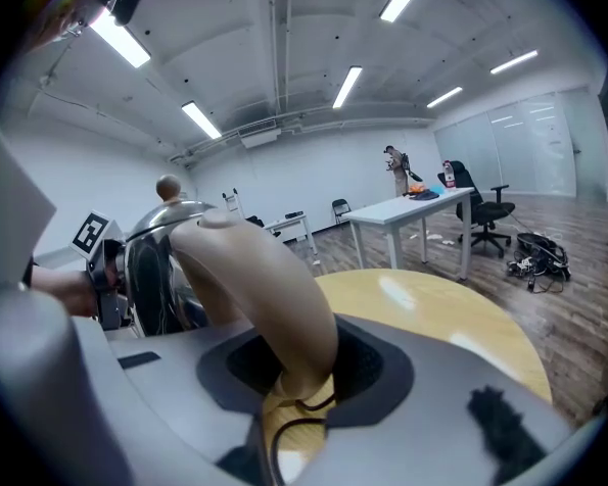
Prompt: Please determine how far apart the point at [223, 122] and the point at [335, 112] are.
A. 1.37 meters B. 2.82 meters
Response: B

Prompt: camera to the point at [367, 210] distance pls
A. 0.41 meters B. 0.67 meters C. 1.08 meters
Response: C

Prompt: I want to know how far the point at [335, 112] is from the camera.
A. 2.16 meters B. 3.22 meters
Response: B

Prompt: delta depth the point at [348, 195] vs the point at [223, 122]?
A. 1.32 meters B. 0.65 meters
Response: A

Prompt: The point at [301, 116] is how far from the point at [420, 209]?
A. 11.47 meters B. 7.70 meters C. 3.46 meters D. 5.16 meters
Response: C

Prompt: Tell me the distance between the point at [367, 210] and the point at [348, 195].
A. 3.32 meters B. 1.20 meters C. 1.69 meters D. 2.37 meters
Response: A

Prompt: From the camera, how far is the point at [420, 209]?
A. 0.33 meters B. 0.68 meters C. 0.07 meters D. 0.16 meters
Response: B

